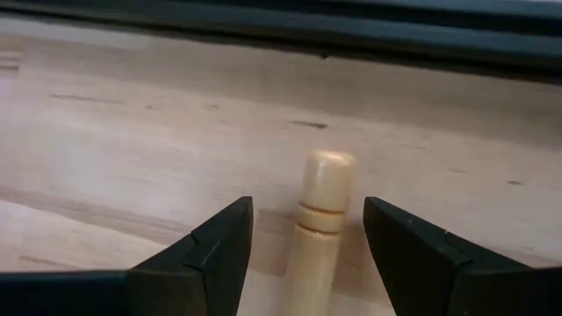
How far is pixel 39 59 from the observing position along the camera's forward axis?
156 mm

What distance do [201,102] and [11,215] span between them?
0.120 m

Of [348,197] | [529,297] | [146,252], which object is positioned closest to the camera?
[529,297]

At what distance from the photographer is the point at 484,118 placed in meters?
0.117

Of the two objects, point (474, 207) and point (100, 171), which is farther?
point (100, 171)

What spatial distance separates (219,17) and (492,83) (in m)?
0.119

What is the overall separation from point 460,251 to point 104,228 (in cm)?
15.1

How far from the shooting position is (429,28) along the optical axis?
0.110 meters

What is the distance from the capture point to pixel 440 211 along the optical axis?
11.6 centimetres

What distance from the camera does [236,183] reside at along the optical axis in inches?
5.18

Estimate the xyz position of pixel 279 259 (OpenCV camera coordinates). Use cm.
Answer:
(-0.3, 4.5, 12.5)

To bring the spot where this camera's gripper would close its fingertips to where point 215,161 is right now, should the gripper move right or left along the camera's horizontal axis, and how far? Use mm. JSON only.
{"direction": "left", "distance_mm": 44}

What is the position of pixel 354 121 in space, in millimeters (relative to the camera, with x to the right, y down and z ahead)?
(30, -16, 125)

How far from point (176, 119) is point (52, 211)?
82mm

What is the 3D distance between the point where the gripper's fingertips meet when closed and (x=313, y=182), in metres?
0.009

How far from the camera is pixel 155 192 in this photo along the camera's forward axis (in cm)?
13.8

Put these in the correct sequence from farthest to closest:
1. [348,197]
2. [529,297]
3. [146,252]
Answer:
[146,252] > [348,197] > [529,297]

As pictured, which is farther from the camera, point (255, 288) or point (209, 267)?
point (255, 288)

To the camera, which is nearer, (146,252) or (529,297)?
(529,297)

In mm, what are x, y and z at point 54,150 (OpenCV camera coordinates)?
(-123, -4, 149)

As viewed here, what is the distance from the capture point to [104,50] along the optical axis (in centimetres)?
14.9

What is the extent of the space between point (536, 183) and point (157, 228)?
0.538 feet

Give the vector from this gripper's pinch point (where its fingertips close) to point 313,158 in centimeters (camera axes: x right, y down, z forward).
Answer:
(0.0, -1.8, 0.9)

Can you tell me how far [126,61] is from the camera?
147 mm

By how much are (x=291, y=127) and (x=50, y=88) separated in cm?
13.5

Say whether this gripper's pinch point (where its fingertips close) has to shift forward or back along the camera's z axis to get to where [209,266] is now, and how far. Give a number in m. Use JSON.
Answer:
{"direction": "back", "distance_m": 0.049}

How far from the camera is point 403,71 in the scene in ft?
0.403
